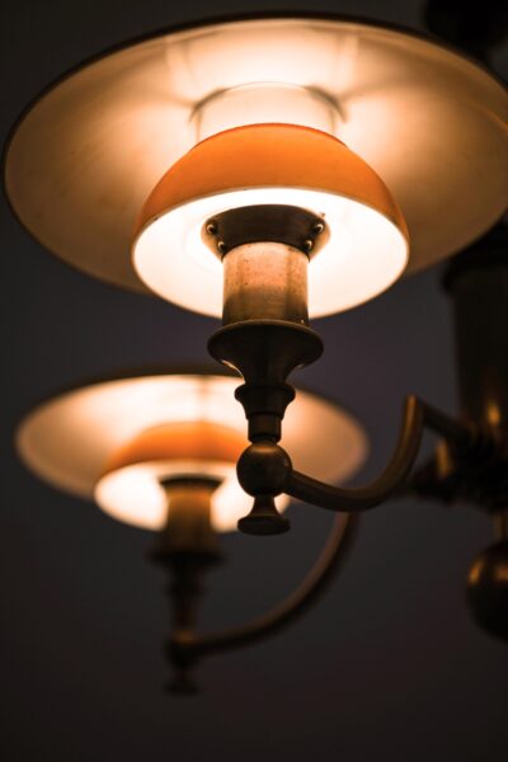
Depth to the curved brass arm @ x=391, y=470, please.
96.7 cm
